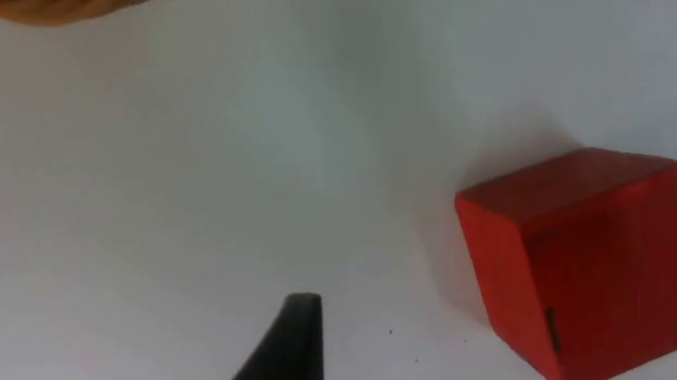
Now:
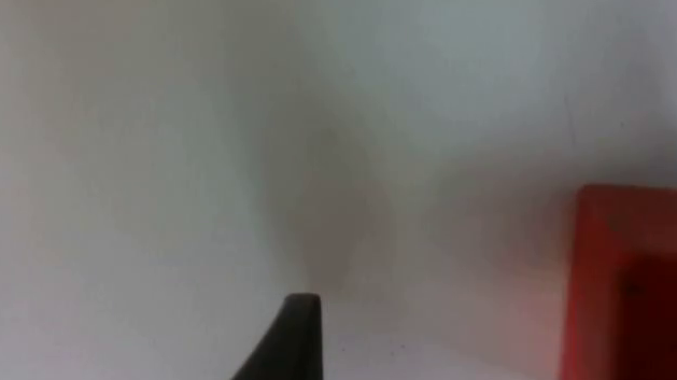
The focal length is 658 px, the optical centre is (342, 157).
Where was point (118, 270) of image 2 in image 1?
[195, 215]
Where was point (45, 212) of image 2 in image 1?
[146, 178]
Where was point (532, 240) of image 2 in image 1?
[471, 180]
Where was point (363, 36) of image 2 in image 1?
[346, 49]
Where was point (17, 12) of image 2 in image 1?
[124, 48]
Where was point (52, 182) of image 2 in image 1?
[149, 158]
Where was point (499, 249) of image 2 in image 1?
[449, 187]
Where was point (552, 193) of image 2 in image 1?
[481, 147]
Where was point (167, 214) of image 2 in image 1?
[225, 176]
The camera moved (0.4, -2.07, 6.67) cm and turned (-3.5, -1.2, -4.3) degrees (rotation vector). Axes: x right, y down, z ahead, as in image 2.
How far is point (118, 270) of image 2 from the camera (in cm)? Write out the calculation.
Match in image 1: (195, 215)
Lens distortion: small
Corrected for the turn = (195, 215) rotated by (3.5, 1.2, 4.3) degrees = (207, 164)
Parallax in y = 164 - 270 = -106 px
Pixels from centre = 164 - 157 = 7 px
Depth = (focal length * move down - pixels from centre * move ahead) / parallax = (658 * (-2.07) - 7 * 6.67) / (-106) = (-1362.06 - 46.69) / (-106) = -1408.75 / (-106) = 13.3 cm
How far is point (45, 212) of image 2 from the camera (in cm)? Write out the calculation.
Match in image 1: (146, 178)
Lens distortion: small
Corrected for the turn = (146, 178) rotated by (3.5, 1.2, 4.3) degrees = (161, 124)
Parallax in x = 161 - 45 = 116 px
Pixels from centre = 161 - 342 = -181 px
Depth = (focal length * move right - pixels from centre * move ahead) / parallax = (658 * 0.4 - (-181) * 6.67) / 116 = (263.2 - (-1207.27)) / 116 = 1470.47 / 116 = 12.7 cm
